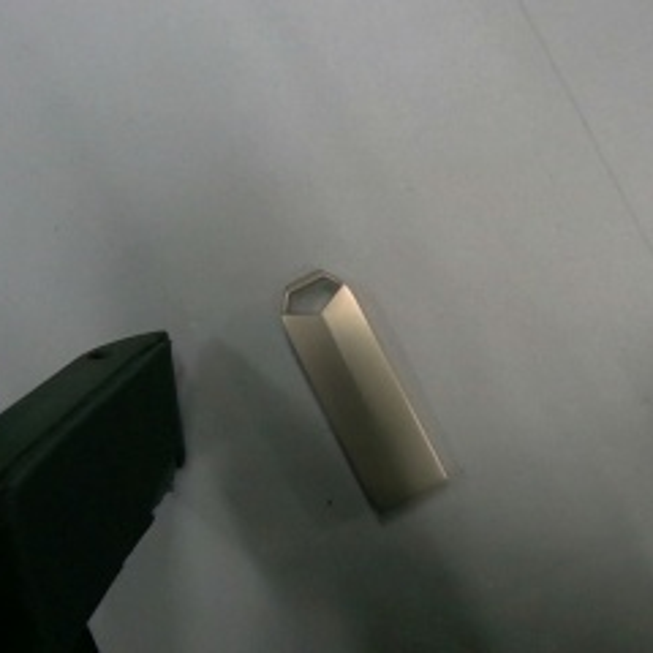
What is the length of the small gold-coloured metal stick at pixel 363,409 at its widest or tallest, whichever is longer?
It measures roughly 1.6 in.
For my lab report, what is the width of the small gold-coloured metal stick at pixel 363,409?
My estimate is 0.5 in.
